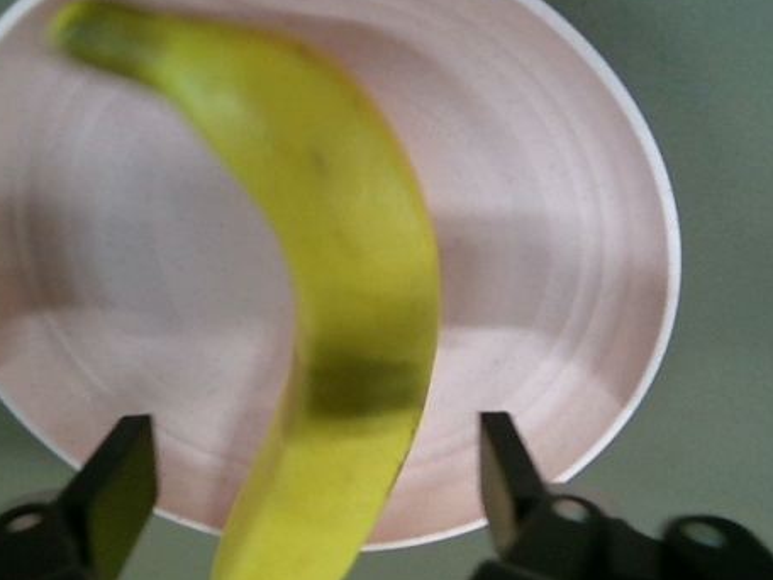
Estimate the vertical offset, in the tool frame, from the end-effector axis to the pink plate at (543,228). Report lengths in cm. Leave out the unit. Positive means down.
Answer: -4.9
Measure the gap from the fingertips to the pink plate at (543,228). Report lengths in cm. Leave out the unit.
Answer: 8.0
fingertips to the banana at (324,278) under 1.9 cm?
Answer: No.
